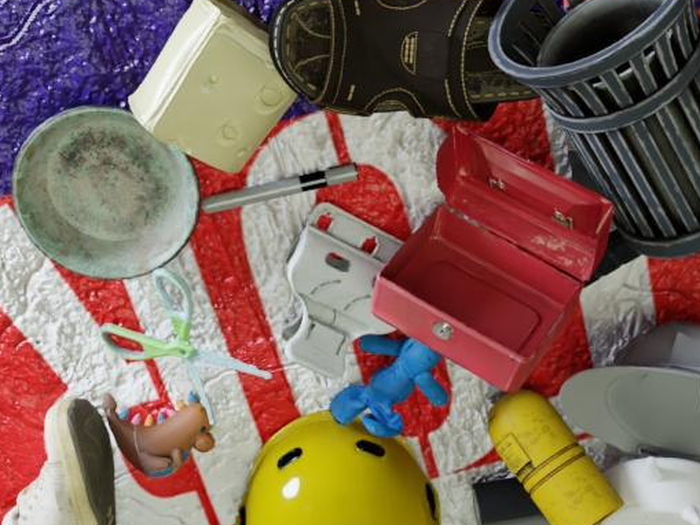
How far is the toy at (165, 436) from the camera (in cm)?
121.0
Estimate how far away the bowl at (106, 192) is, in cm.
108.8
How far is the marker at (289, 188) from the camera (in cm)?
111.6
